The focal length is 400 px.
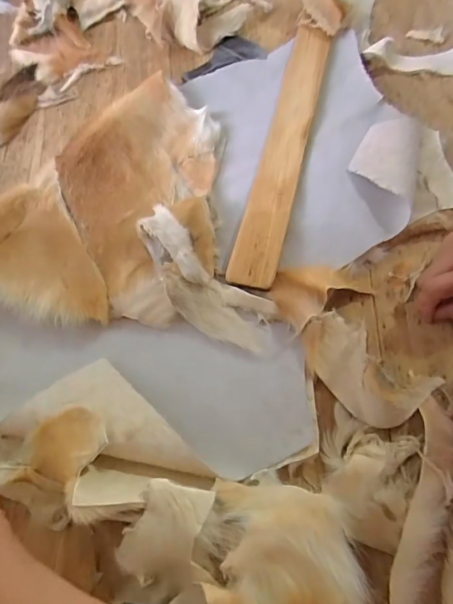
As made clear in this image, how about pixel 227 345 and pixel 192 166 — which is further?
pixel 192 166

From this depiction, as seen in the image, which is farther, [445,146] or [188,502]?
[445,146]

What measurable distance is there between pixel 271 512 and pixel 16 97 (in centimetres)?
61.6

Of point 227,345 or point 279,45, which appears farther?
point 279,45

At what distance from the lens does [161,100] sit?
1.765ft

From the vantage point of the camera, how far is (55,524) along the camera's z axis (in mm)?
357

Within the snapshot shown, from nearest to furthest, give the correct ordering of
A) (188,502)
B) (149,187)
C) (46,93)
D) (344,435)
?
(188,502) → (344,435) → (149,187) → (46,93)

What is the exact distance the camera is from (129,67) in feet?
1.994

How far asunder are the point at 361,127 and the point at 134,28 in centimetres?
39.7

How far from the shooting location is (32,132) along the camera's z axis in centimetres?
56.4

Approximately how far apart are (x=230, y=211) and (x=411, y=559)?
15.17 inches

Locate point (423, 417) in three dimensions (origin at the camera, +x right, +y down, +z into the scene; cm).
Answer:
(18.3, 10.9, 39.4)

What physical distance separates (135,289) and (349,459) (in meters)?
0.270

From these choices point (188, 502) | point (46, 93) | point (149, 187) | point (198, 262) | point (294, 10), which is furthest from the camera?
point (294, 10)

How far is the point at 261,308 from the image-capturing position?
44.1 centimetres

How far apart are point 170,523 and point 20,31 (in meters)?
0.746

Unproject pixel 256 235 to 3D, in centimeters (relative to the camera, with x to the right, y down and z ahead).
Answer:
(3.3, -7.5, 46.4)

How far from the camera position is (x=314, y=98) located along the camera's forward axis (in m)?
0.553

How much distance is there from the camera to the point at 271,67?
1.948 ft

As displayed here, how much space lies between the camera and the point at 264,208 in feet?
1.587

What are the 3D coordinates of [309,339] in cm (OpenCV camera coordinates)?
(8.3, 3.9, 42.0)

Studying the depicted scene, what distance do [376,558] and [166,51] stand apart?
0.693 m

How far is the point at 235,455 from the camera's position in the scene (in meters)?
0.390
